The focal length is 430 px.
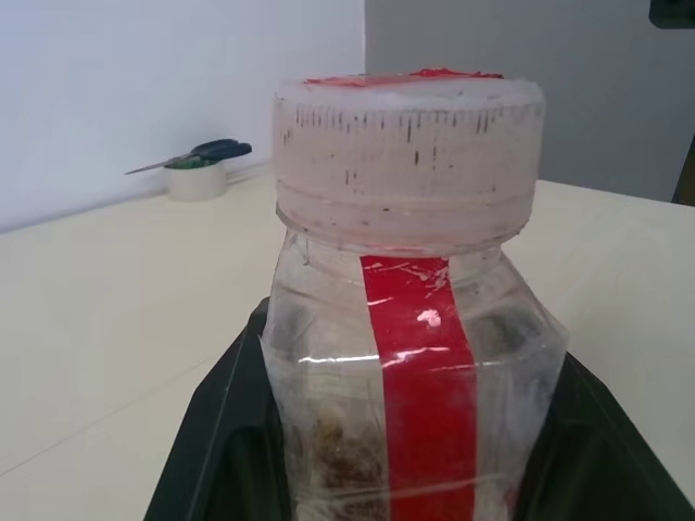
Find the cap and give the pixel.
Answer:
[407,156]

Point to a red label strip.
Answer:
(429, 381)

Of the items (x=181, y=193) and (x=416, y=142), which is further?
(x=181, y=193)

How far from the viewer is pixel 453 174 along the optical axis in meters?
0.056

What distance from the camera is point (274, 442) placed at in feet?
0.200

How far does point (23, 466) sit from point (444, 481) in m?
0.257

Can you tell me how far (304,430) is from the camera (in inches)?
2.43

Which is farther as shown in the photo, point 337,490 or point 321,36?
point 321,36

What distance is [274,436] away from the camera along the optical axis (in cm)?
6.1

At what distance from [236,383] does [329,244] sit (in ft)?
0.083

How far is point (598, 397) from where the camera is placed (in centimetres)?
6.6

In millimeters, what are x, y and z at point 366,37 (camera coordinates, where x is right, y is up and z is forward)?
(38, 455, 851)

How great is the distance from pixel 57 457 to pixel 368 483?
0.790 feet

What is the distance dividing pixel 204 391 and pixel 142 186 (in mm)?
669

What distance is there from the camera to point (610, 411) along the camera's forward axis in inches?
2.51

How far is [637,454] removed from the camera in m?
0.059

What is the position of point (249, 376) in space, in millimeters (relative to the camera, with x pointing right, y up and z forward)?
(-15, -17, 66)

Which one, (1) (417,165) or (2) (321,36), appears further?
(2) (321,36)

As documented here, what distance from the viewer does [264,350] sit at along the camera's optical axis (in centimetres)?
6.8
